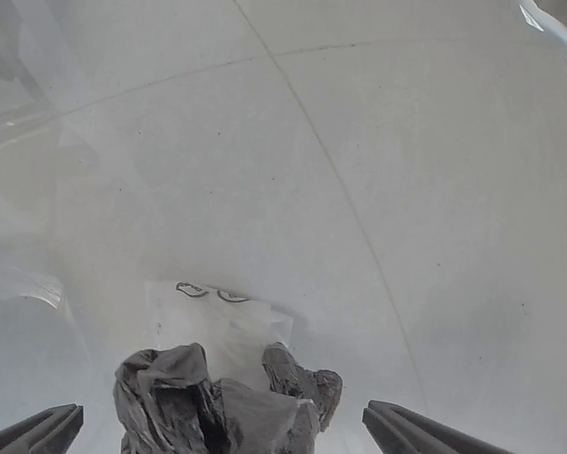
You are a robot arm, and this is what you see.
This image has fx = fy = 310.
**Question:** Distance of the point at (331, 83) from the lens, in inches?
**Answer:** 12.9 inches.

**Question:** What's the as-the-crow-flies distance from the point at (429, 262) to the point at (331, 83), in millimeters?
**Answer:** 209 millimeters.

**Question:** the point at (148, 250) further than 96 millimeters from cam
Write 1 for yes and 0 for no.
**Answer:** 1

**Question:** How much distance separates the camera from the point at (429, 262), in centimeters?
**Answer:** 27.7 centimeters.

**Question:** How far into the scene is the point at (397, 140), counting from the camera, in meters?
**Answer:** 0.316 meters.

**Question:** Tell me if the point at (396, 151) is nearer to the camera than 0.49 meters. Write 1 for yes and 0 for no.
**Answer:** 1

